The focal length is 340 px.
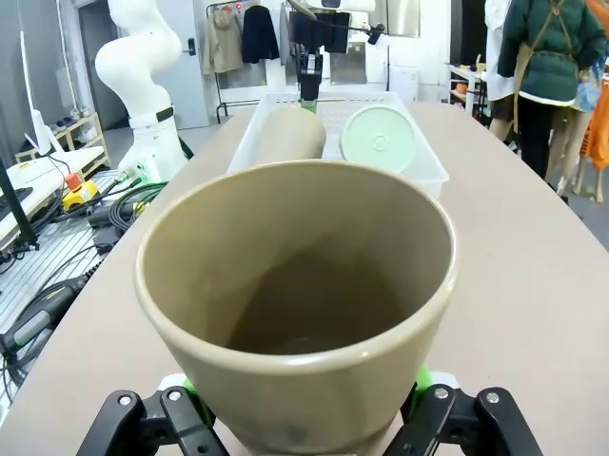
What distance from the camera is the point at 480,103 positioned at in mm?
2388

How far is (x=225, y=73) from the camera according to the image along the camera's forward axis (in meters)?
3.716

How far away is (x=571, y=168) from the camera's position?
1646 mm

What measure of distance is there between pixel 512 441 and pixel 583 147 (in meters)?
2.808

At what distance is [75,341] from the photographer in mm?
252

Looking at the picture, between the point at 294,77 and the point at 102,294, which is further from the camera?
the point at 294,77

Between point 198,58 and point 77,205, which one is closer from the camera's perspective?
point 77,205

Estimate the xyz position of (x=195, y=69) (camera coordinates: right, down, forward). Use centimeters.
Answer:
(-121.8, -188.9, 335.5)

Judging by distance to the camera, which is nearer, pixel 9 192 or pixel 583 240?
pixel 583 240

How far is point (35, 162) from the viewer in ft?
3.304

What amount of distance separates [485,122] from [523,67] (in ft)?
3.699

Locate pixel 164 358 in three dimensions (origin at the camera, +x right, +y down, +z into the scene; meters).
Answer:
(-0.110, 0.091, 0.242)

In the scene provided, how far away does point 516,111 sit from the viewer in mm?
1492

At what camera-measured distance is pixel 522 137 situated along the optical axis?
1548 mm

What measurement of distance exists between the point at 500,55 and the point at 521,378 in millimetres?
1888

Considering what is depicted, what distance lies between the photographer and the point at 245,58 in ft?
11.397

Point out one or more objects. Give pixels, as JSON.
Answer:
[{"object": "cup", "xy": [296, 304]}]

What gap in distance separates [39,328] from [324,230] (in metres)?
0.507
